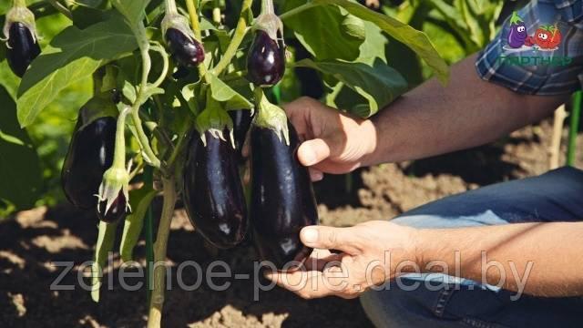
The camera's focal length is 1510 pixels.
What depth does the camera see the purple eggplant near (280,197) at (metres)? Round it. Tell me briefly.
Estimated at 1.8 m.
How far is the large green leaf near (71,63) from me, looking through this camera (metres)? Round it. Tell me briefly.
I'd say 1.7 m.
Camera distance of the surface at (564,277) (metres)? Round it. Tell me briefly.
That's 1.9 m.
Please report the distance between the lens and the surface at (455,137). Use metres. Round it. Tell me briefly.
Estimated at 2.3 m.
